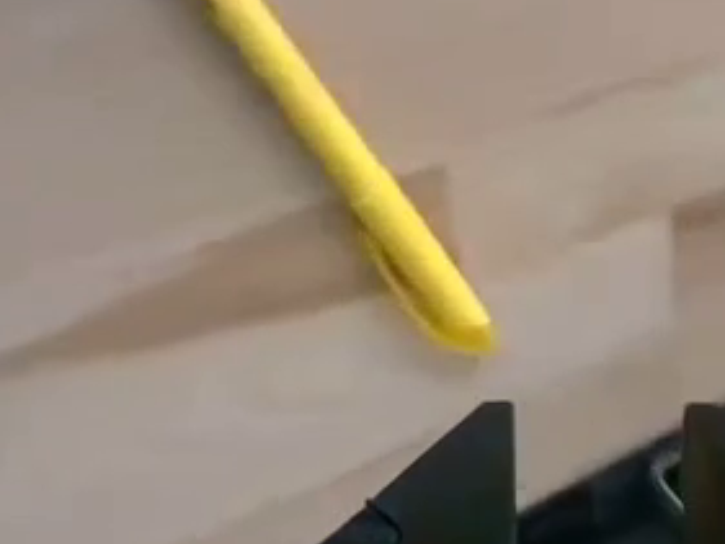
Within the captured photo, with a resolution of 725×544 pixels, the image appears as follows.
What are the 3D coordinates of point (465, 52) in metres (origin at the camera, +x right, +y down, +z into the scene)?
(0.025, -0.053, 0.201)

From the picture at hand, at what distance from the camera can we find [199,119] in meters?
0.188

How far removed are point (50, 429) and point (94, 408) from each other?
10 mm

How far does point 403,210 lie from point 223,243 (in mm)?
43

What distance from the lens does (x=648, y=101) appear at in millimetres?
227

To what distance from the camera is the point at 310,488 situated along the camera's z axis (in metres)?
0.248

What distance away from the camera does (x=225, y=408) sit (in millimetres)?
225

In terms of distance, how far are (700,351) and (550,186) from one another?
0.104m

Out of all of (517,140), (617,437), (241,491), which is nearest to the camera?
(517,140)

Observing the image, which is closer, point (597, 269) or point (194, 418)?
point (194, 418)

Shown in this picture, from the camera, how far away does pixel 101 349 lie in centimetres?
20.5

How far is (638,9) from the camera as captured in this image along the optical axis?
0.212 metres

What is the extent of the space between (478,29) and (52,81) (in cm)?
9.2

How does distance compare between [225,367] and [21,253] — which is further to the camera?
[225,367]

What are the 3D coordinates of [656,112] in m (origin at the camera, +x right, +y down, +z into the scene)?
(0.084, -0.046, 0.230)

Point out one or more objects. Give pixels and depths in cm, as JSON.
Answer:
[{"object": "yellow marker", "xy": [300, 96], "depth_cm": 18.7}]

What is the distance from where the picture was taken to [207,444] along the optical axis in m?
0.228

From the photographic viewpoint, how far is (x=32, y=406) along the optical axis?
0.675 ft
